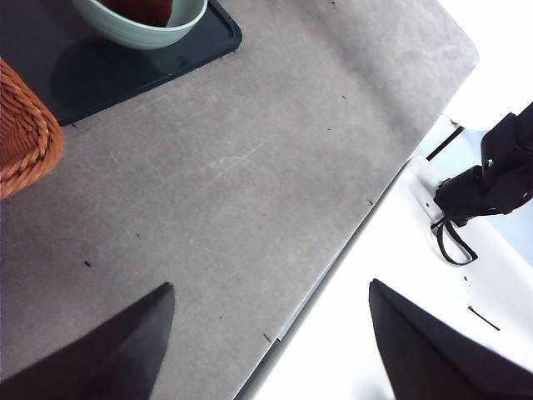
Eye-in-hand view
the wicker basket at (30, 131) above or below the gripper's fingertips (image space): above
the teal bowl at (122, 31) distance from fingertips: 27.8 centimetres
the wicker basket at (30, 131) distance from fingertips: 21.8 centimetres
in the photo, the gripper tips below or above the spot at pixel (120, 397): above
